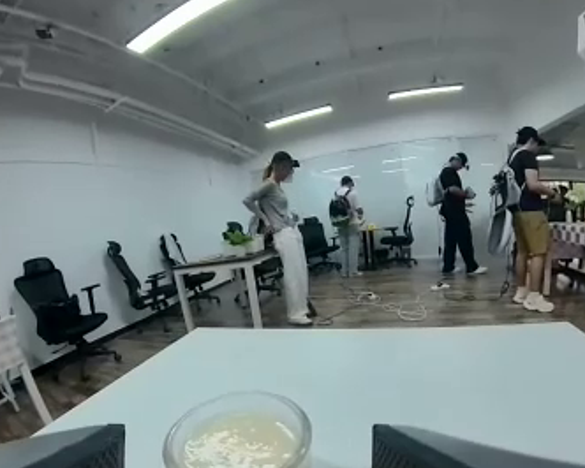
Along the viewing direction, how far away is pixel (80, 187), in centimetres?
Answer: 257.7 centimetres
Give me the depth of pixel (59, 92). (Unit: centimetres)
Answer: 206.1 centimetres
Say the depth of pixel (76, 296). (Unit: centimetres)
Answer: 192.4 centimetres
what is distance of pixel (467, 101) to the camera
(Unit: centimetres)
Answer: 501.2 centimetres
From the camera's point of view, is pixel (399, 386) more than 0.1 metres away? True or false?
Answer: true
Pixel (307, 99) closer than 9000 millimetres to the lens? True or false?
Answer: true
